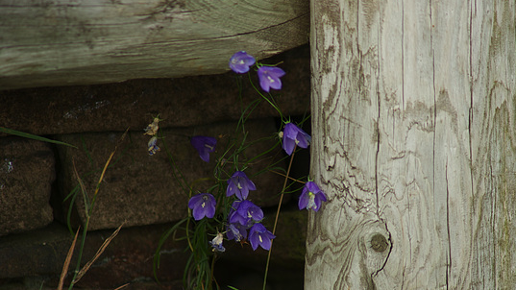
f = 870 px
**The brown stone @ [158, 175] — depth? I need it in metres.**
0.764

**Does the camera see point [67, 200] at a greater distance than point [16, 41]? Reply YES or NO.**
YES

**What's the camera depth reading for point [294, 228]? I need it in metres.**
0.826

**Would you say point [506, 173] lies more than 0.3 m from where the camera is? Reply YES or NO.**
YES

**dist the brown stone @ [158, 175] to point [506, 173]? I need it in metres.**
0.309

**Next, the distance between point [294, 228] and point [67, 200]. I need it in metres.**
0.212

